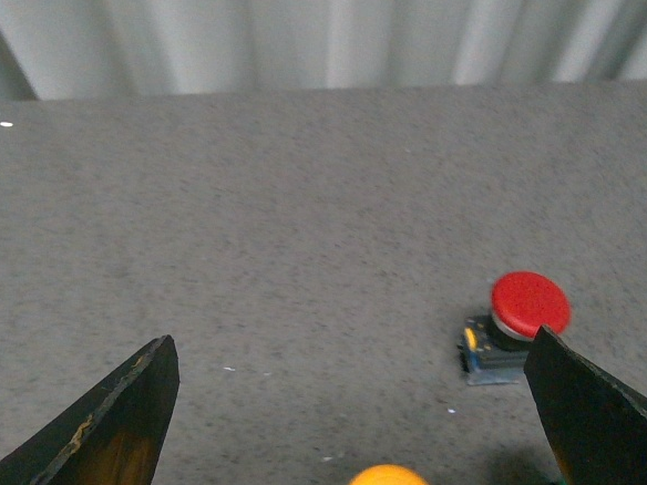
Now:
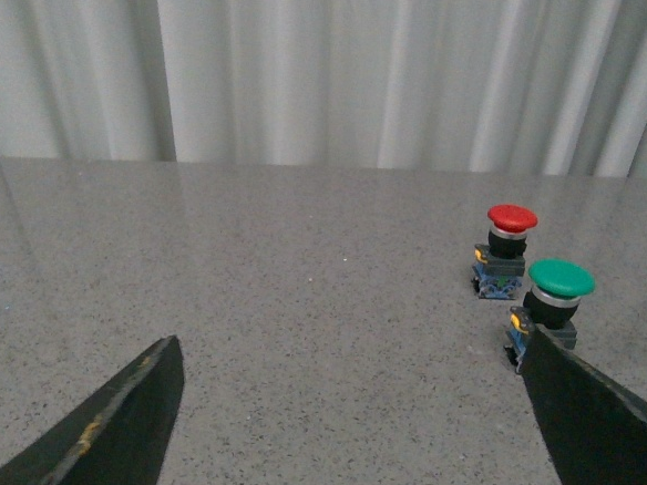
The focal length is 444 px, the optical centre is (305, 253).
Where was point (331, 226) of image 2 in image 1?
[260, 232]
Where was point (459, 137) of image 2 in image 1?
[440, 36]
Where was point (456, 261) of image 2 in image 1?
[436, 299]
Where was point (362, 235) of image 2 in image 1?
[304, 249]
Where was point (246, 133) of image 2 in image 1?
[131, 48]
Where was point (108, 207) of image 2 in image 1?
out of view
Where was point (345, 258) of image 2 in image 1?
[278, 308]
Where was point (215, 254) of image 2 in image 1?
[89, 318]
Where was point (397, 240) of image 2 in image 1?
[352, 258]
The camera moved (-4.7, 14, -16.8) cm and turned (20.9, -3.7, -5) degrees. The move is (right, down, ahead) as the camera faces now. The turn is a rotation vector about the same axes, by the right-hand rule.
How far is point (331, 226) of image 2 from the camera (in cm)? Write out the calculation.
In image 1: (260, 232)
Lens distortion: small
Corrected for the turn = (260, 232) rotated by (-20.9, 3.7, 5) degrees = (282, 396)
Shift in y = 396 - 226 = 170 px
Pixels from centre = 396 - 253 = 143 px
Depth = (focal length * move down - pixels from centre * move ahead) / shift = (444 * 14 - 143 * (-16.8)) / 170 = (6216 - (-2402.4)) / 170 = 8618.4 / 170 = 50.7 cm
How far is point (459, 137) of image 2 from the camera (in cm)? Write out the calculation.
In image 1: (440, 36)
Lens distortion: small
Corrected for the turn = (440, 36) rotated by (-20.9, 3.7, 5) degrees = (468, 223)
Shift in y = 223 - 137 = 86 px
Pixels from centre = 223 - 253 = -30 px
Depth = (focal length * move down - pixels from centre * move ahead) / shift = (444 * 14 - (-30) * (-16.8)) / 86 = (6216 - 504) / 86 = 5712 / 86 = 66.4 cm
